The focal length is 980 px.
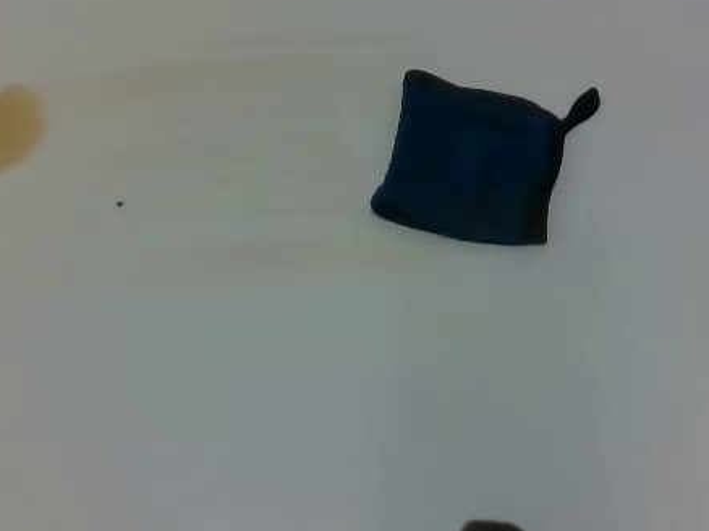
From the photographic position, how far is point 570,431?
0.521m

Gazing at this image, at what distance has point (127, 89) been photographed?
661mm

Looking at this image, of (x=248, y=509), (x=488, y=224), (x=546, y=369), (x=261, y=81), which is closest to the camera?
(x=248, y=509)

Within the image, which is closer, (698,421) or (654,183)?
(698,421)

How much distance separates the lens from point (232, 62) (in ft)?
2.223

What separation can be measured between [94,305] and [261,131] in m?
0.162

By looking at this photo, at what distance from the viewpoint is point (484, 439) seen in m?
0.518

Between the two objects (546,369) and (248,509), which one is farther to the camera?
(546,369)

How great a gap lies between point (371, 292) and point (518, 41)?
233 millimetres

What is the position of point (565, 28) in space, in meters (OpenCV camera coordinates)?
(0.146, -0.164, 0.703)

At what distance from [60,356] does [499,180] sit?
284mm

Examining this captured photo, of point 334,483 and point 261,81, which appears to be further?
point 261,81

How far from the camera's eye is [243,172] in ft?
2.040

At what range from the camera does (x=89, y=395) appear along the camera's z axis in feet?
1.731

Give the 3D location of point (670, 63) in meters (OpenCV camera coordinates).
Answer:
(0.213, -0.135, 0.685)

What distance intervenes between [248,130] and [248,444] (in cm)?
22.4

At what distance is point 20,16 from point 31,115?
9.7cm

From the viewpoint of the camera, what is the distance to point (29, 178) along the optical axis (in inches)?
24.22

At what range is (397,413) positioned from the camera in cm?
52.5

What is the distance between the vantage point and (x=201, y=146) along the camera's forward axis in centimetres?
63.4

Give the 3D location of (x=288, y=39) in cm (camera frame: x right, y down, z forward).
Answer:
(-4.6, -15.6, 69.1)

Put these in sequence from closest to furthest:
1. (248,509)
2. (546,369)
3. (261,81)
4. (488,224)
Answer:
1. (248,509)
2. (546,369)
3. (488,224)
4. (261,81)
